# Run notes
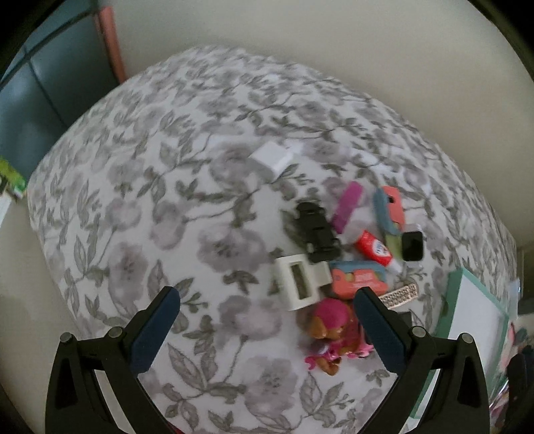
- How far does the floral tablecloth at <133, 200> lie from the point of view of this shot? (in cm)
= 23.1
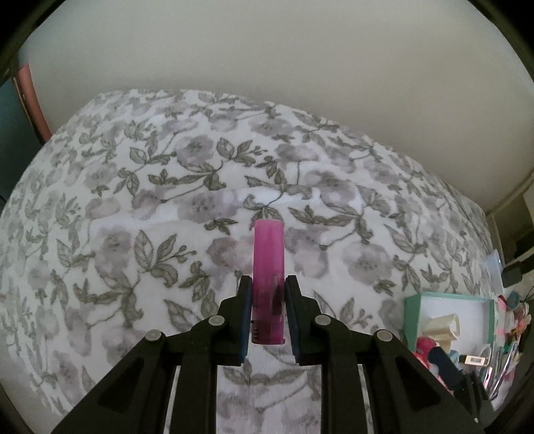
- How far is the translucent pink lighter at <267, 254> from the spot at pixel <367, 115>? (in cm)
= 40.0
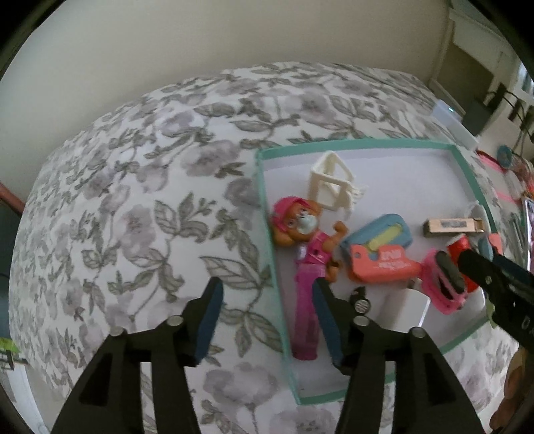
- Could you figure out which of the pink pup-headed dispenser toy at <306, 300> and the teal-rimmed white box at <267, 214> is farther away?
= teal-rimmed white box
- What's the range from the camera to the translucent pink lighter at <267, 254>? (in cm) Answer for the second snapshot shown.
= 12.4
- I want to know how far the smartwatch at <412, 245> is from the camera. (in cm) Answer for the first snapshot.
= 20.0
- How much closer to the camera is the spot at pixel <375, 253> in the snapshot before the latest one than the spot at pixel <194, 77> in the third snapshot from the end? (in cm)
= 11.5
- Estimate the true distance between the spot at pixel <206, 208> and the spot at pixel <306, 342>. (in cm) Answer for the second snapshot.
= 19.6
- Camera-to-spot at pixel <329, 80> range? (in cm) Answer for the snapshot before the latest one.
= 31.2
